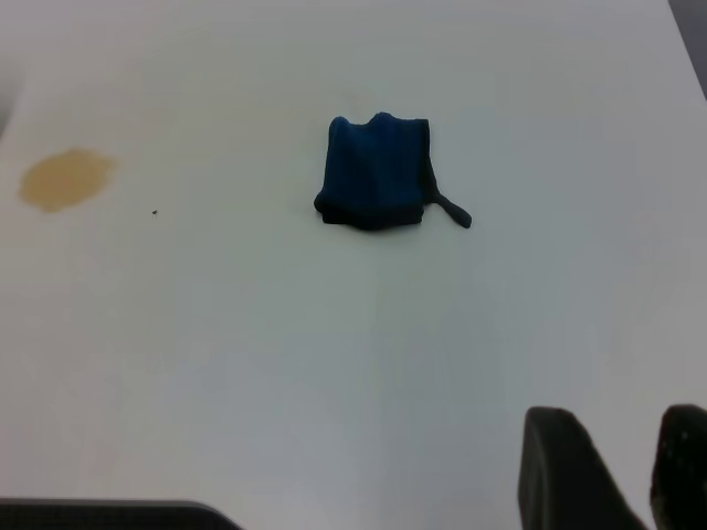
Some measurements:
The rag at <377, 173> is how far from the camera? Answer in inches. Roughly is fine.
23

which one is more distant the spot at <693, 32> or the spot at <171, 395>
spot at <693, 32>

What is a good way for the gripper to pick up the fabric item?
Pinch a raised fold, then lift

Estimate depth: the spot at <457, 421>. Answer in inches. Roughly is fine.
19

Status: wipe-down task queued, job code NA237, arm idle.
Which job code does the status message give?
NA237

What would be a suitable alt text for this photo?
A gripper's view of a white tabletop with a crumpled dark blue cloth and a tan patch on it.

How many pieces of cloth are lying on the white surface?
There is one piece of cloth on the surface.

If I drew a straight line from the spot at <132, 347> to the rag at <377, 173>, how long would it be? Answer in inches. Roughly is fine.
10

